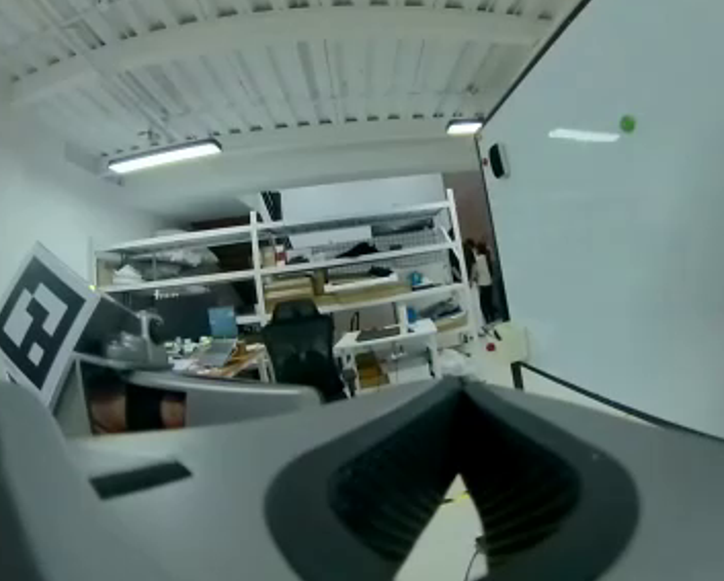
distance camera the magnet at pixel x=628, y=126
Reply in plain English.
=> It's about 0.36 m away.
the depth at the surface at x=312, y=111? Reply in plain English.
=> 2.90 m, roughly.
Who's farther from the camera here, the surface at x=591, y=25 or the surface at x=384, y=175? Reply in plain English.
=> The surface at x=384, y=175, by depth.
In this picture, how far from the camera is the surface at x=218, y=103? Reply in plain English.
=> Roughly 2.57 m.
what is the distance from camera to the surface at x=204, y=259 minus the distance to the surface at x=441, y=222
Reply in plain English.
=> 1.35 m farther.
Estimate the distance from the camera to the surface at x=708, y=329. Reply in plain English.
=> 0.30 m from the camera.
